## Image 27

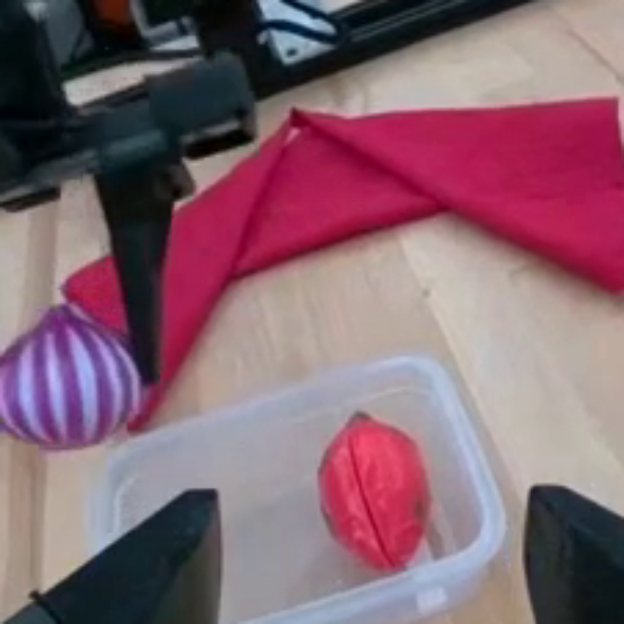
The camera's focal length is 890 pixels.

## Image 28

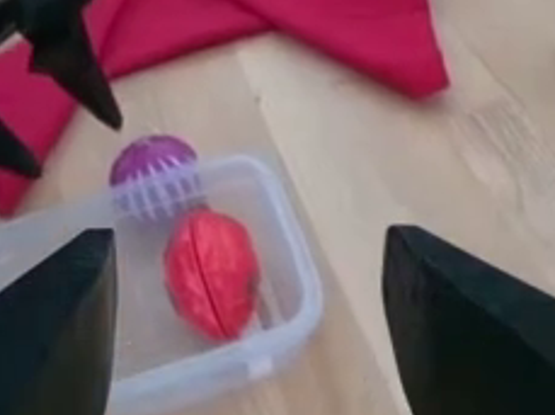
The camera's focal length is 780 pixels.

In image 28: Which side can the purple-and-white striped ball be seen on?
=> Left
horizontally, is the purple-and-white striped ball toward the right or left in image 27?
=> Left
